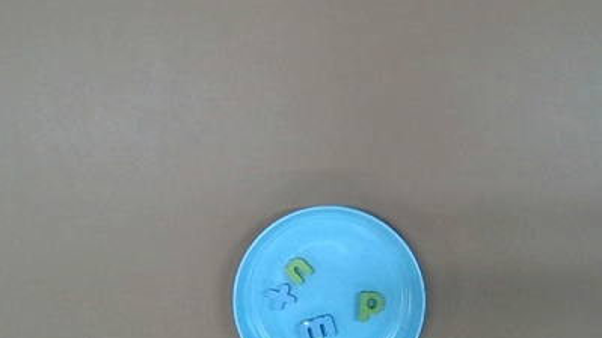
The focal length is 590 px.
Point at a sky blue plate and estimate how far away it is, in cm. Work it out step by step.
Pixel: (328, 290)
Endpoints: (234, 301), (424, 301)
Apparent span = 424 - 234 = 190 px
Real span ≈ 19.9 cm
Distance = focal length · real span / apparent span = 590 · 19.9 / 190 = 61.8 cm
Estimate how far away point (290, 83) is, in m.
0.63
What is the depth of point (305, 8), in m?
0.63
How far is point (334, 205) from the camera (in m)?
0.60
